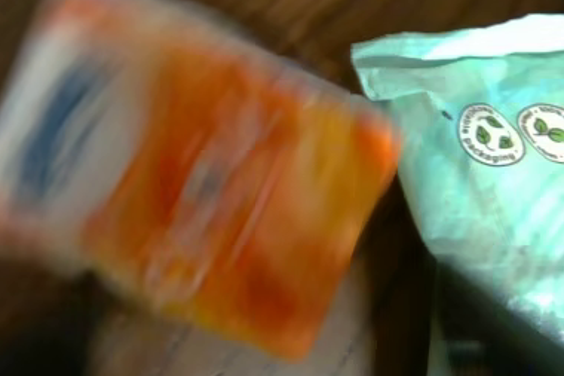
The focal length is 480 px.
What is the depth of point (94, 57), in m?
0.090
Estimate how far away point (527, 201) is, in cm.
9.9
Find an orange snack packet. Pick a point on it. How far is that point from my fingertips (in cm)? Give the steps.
Where the fingertips would meet: pixel (250, 307), depth ~ 9.5 cm
Orange snack packet: pixel (184, 171), depth ~ 9.0 cm
Ahead = object depth - fingertip depth = 9.0 - 9.5 = -0.5 cm
Right of the fingertips ~ -1.2 cm
Down from the fingertips ~ -2.7 cm
Straight-line distance = sqrt(ahead**2 + right**2 + down**2) = sqrt((-0.5)**2 + (-1.2)**2 + (-2.7)**2) = 3.0 cm
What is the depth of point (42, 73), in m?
0.090
